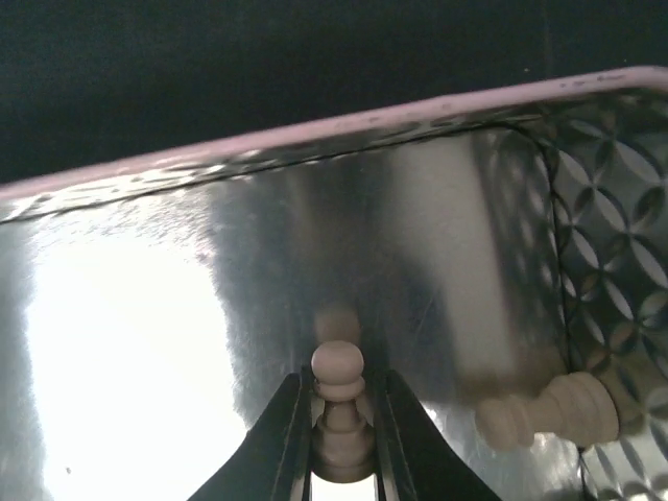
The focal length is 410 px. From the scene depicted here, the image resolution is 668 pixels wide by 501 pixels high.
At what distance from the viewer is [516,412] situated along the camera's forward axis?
91 mm

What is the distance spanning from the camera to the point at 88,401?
0.342 feet

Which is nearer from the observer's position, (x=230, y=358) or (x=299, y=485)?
(x=299, y=485)

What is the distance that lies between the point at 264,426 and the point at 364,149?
0.201 feet

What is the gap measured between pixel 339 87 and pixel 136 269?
65 millimetres

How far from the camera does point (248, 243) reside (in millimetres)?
98

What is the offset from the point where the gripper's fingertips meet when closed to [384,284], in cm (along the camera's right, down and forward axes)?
(1.1, -2.5, 0.4)

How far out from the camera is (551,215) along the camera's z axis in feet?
0.312

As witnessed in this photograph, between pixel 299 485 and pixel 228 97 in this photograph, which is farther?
pixel 228 97

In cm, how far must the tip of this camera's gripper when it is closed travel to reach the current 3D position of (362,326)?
1.7

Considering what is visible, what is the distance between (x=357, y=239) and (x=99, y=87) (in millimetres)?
71

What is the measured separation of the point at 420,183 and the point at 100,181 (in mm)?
67

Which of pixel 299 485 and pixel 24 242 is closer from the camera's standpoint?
pixel 299 485

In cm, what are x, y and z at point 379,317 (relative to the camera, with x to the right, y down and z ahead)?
(1.2, 1.6, 10.1)

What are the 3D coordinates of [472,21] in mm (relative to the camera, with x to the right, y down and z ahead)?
(33, -53, 93)

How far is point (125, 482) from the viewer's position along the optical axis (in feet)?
0.354

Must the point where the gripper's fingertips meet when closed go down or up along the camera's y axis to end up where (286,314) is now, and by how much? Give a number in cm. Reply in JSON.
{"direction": "up", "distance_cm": 1.8}

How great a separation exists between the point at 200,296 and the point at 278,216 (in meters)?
0.028

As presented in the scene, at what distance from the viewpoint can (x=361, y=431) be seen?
87 millimetres

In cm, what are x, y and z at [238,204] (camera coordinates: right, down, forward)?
(-2.1, -1.1, 9.6)

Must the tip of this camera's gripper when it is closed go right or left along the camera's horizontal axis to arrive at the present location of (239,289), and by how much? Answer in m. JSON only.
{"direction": "left", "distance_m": 0.025}

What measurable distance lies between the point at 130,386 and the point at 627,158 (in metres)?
0.118

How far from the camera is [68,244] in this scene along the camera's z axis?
0.320 ft

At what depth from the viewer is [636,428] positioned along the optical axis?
0.081 meters

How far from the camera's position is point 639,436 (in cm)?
8.0
